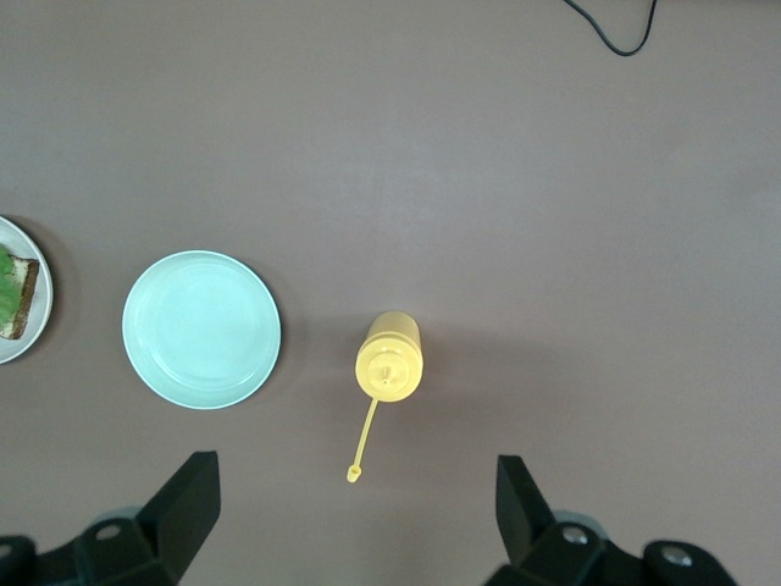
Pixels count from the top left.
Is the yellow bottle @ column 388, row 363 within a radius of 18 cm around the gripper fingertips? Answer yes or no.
No
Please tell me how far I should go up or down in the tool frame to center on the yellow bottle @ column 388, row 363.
Down 3.2 cm
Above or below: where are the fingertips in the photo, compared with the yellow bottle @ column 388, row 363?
Below
